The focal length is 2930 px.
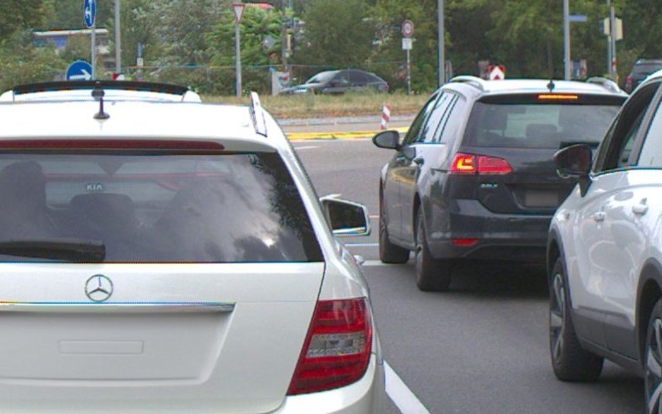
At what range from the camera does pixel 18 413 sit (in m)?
8.29

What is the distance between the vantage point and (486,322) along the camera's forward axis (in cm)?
1791

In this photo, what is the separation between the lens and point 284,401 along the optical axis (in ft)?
27.5

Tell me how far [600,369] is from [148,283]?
20.8 ft

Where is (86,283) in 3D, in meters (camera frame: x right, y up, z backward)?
(-0.69, -0.22, -8.31)

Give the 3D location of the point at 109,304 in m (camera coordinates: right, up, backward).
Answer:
(-0.63, -0.27, -8.28)

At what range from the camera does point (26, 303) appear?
27.2ft

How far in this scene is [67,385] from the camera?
828 centimetres

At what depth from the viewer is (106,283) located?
8.30 metres

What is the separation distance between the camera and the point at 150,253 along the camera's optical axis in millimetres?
8339

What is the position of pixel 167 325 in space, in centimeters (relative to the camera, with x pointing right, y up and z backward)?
(-46, -33, -828)

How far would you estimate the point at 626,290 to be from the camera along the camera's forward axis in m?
13.2

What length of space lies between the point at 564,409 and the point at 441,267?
6.86 metres

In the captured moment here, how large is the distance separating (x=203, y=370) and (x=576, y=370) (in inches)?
264

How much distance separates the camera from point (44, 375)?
826 cm
